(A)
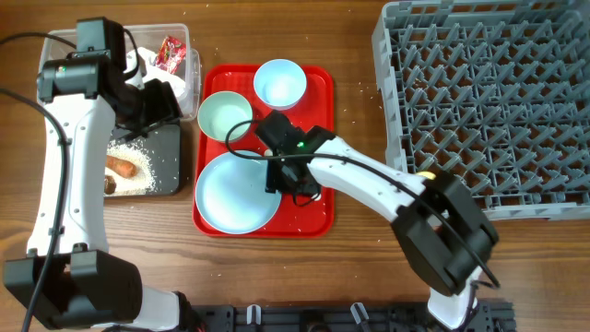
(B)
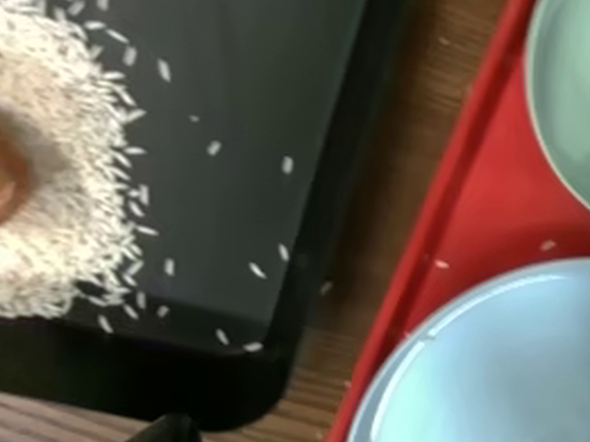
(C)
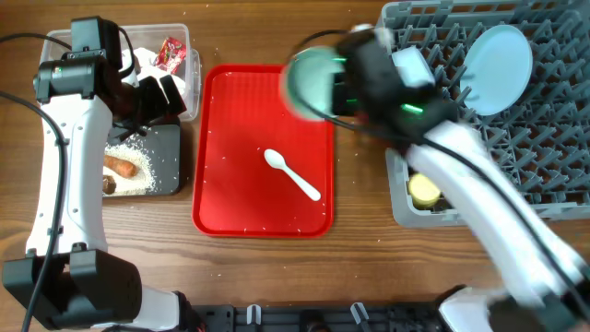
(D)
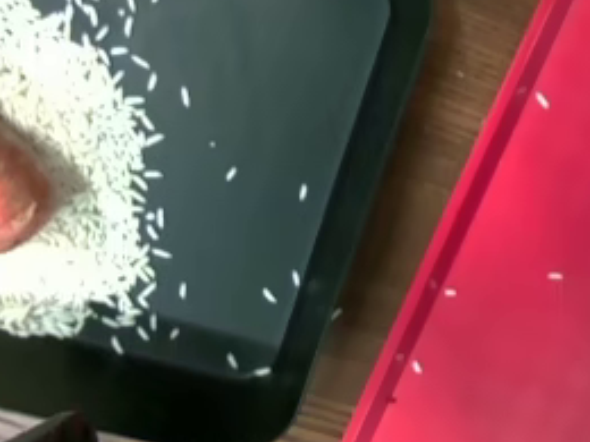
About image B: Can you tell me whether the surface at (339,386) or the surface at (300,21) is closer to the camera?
The surface at (300,21) is closer.
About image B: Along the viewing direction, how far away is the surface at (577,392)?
I'd say 30.0 cm.
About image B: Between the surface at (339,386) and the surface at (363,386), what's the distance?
Roughly 1.3 cm in a straight line.
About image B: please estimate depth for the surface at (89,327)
The camera is 30.1 cm from the surface at (89,327).
